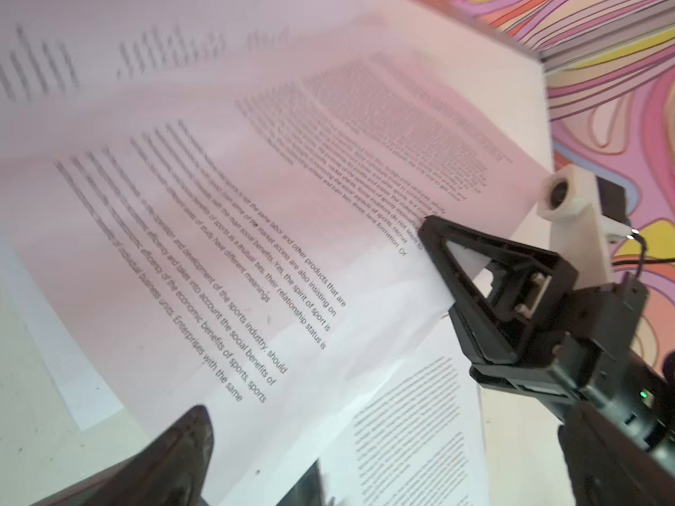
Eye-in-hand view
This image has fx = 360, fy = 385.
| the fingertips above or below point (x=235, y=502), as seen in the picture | Above. |
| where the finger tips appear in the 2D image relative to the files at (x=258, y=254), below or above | Below. |
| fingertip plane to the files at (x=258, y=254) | 100 millimeters. |
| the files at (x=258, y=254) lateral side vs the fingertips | Left. |
